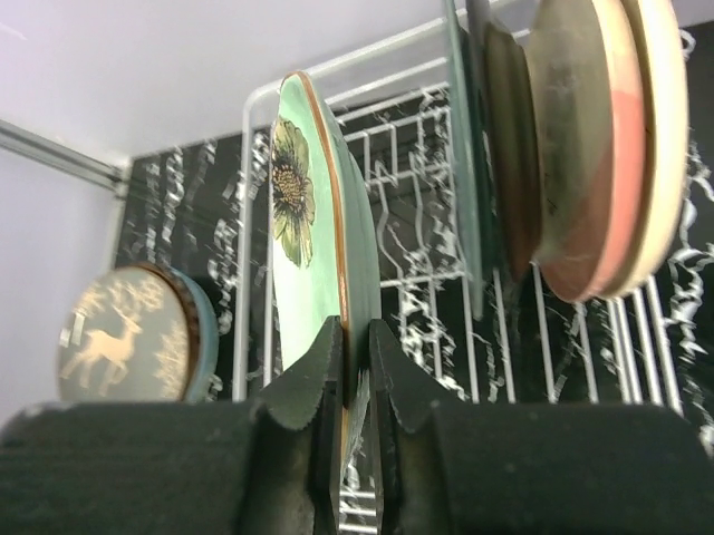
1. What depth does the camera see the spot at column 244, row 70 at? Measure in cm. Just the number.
47.5
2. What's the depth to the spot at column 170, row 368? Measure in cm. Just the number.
49.4
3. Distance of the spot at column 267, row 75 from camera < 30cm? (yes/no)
No
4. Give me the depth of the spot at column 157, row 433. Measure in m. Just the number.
0.033
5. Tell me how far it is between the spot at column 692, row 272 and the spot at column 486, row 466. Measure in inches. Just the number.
15.4
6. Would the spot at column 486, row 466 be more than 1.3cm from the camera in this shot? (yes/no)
Yes
